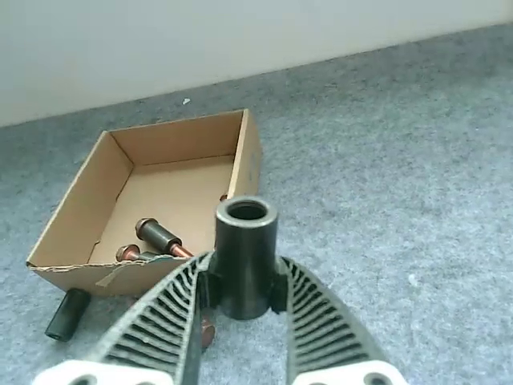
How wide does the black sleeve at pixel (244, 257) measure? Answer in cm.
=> 1.8 centimeters
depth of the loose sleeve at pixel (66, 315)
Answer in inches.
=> 10.6 inches
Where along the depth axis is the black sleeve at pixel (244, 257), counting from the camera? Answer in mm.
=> 99 millimeters
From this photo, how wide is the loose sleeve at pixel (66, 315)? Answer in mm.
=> 18 millimeters
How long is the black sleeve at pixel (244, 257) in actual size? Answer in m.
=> 0.039 meters
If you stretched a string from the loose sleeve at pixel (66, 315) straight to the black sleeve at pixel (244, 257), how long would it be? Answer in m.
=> 0.232 meters
